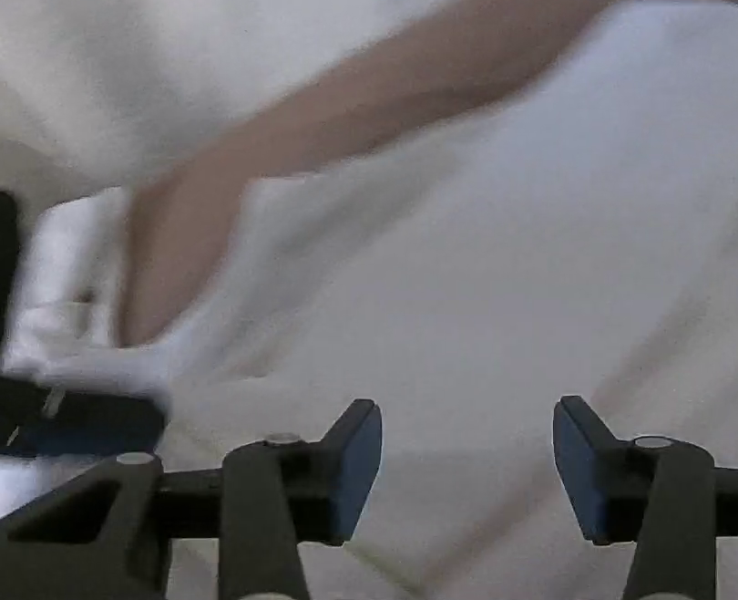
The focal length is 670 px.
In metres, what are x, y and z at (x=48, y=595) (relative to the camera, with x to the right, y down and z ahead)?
(-0.033, 0.030, 0.060)

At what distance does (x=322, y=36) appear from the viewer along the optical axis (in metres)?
0.74

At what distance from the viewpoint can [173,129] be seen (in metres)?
0.76

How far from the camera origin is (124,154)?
743 millimetres

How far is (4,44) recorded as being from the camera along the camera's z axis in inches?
26.72

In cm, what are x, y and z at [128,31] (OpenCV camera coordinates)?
(-28.3, -29.9, 70.6)

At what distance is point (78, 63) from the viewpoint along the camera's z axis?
0.70 metres

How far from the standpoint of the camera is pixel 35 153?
2.433 ft

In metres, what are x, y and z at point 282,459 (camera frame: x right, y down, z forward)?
(-0.013, 0.024, 0.100)

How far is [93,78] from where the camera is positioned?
70.8cm

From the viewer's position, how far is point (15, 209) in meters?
0.50

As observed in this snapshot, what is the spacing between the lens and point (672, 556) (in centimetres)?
6.4
